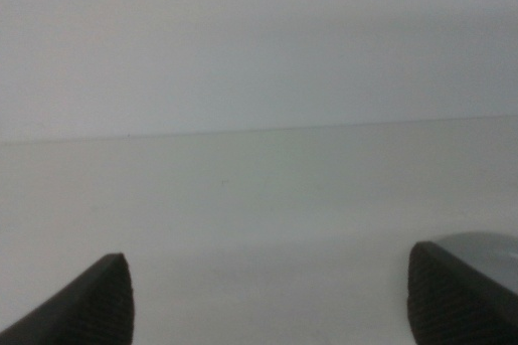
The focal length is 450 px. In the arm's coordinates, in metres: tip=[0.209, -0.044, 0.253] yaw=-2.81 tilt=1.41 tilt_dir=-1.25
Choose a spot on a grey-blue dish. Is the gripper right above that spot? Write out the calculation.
Grey-blue dish: pixel (515, 275)
Spot straight below the gripper: below the picture
Offset right in the picture: about 0.243 m
Offset up in the picture: about 0.218 m
Picture right, in the arm's axes = (cos(yaw), sin(yaw)) = (cos(-2.81), sin(-2.81)) = (-0.946, -0.326)
Picture up, in the arm's axes = (-sin(yaw), cos(yaw)) = (0.326, -0.946)
Move = offset right * picture right + offset up * picture up = 0.243 * (-0.946, -0.326) + 0.218 * (0.326, -0.946) = (-0.159, -0.285) m
Target = tip + move = (0.209, -0.044) + (-0.159, -0.285) = (0.050, -0.329) m
Distance to move = sqrt((-0.159)^2 + (-0.285)^2) = 0.326 m
Lined up (within 0.02 m)? 0.326 >= 0.02, so no
